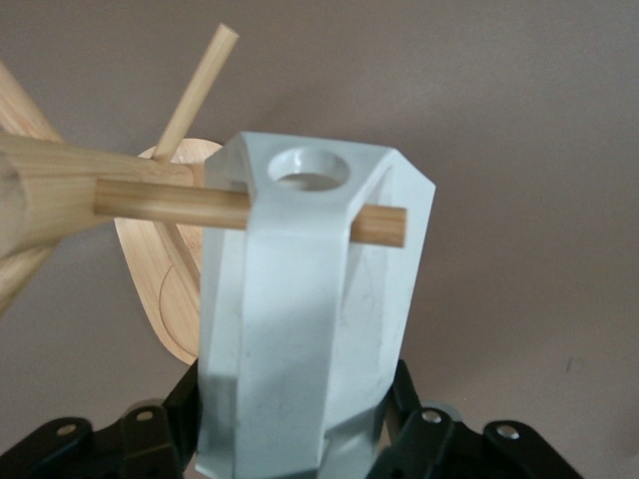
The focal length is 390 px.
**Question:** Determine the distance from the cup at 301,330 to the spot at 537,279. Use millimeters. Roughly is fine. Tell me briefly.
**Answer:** Approximately 442 millimeters.

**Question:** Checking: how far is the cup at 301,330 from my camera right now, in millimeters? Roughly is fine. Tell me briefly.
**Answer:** Estimated at 86 millimeters.

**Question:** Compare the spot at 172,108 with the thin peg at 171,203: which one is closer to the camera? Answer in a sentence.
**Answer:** That's the thin peg at 171,203.

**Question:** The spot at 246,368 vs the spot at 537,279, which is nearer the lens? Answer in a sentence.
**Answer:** The nearer one is the spot at 246,368.

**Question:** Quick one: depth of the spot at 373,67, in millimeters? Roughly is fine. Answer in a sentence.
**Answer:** It's 365 millimeters away.

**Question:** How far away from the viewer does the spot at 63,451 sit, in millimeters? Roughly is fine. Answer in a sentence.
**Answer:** I'd say 95 millimeters.

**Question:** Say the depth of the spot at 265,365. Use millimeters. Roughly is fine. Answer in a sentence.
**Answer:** Its depth is about 89 millimeters.

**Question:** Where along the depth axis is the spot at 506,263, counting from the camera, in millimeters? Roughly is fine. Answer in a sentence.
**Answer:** The camera is 433 millimeters from the spot at 506,263.

